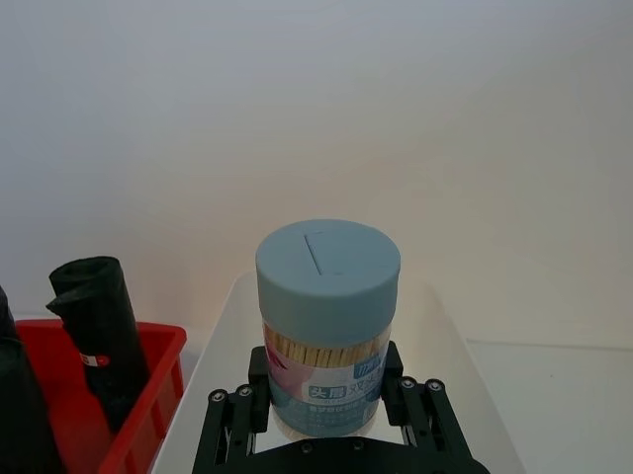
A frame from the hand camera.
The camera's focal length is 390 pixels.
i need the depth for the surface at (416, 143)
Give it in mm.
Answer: 381 millimetres
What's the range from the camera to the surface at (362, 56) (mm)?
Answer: 353 millimetres
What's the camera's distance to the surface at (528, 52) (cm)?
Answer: 34.2 centimetres
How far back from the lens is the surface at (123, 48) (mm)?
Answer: 364 millimetres
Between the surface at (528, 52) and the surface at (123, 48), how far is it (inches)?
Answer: 14.6 inches
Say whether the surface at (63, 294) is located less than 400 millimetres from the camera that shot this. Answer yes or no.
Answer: yes
